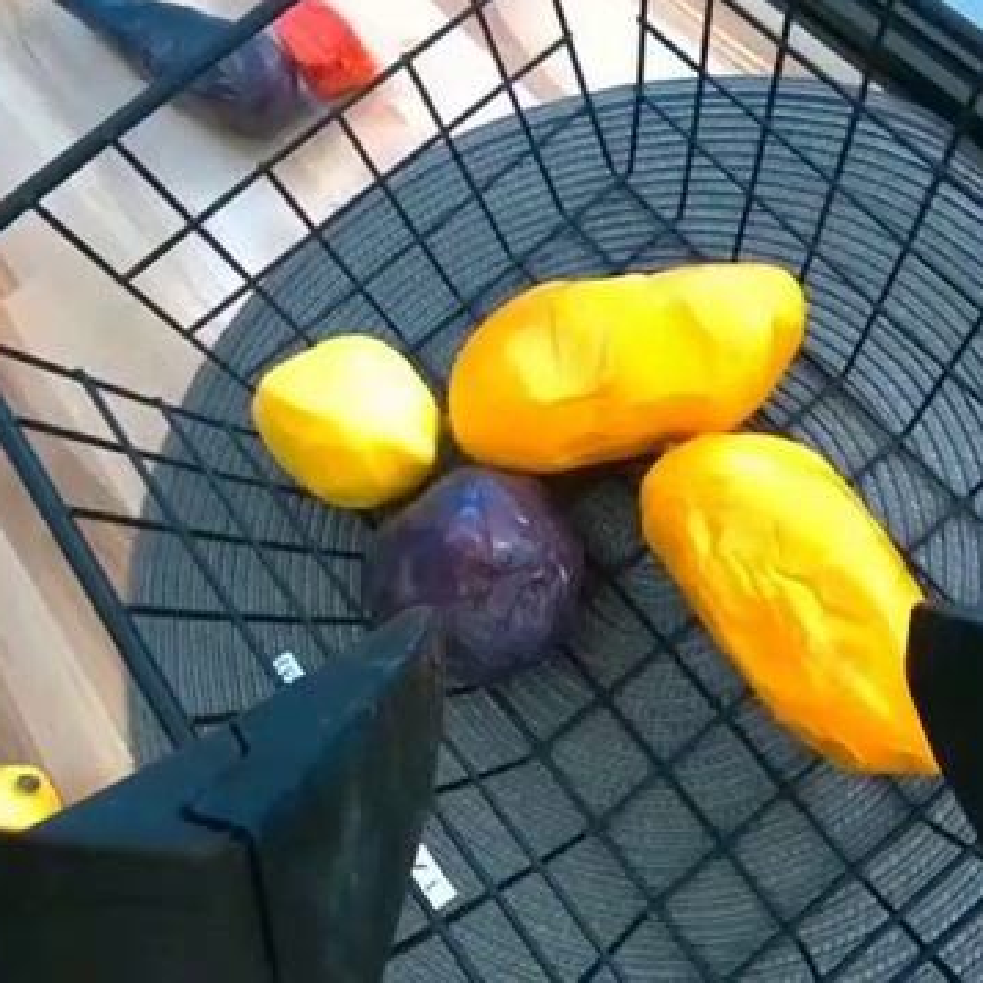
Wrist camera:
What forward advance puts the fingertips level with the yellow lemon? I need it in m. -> Approximately 0.175 m.
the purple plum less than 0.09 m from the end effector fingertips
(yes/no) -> No.
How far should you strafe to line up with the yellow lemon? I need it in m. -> 0.090 m left.
